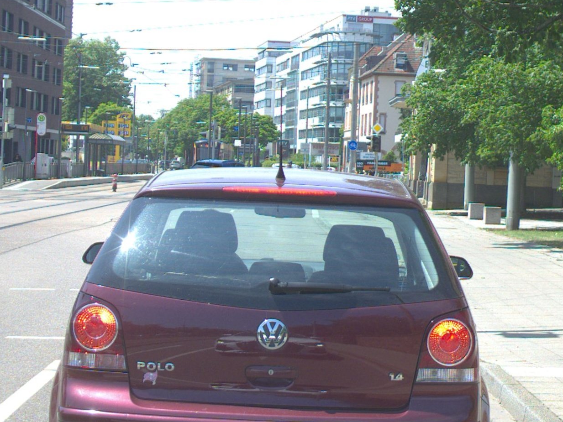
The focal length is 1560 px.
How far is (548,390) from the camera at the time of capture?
10215mm

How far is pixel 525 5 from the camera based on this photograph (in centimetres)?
2852

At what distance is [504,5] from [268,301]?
25417mm

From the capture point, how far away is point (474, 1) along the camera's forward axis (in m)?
29.9

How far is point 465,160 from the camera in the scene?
59.3m

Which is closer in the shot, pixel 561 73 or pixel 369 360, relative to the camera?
pixel 369 360

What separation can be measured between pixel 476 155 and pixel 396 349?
163 feet

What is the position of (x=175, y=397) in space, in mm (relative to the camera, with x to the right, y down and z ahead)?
(-367, 640, 5418)

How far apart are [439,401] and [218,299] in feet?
2.84

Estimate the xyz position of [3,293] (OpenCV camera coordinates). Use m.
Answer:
(-2.95, 0.87, 16.72)

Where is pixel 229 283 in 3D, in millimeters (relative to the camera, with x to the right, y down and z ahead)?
(-191, 266, 5771)

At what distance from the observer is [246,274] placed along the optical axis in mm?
6719

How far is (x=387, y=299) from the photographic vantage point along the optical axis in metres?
5.86

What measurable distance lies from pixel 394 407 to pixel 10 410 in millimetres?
4131

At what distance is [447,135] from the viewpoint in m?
52.5

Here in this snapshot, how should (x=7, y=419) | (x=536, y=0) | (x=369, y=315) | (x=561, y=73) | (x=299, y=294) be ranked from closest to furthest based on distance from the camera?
(x=369, y=315), (x=299, y=294), (x=7, y=419), (x=536, y=0), (x=561, y=73)

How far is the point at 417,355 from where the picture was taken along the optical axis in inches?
214

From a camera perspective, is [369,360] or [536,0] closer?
[369,360]

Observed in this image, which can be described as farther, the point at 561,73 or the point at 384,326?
the point at 561,73

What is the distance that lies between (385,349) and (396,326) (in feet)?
0.33

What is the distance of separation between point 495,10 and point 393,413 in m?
25.5

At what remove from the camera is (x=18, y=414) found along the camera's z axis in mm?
9039

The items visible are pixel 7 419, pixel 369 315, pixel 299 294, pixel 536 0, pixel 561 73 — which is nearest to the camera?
pixel 369 315
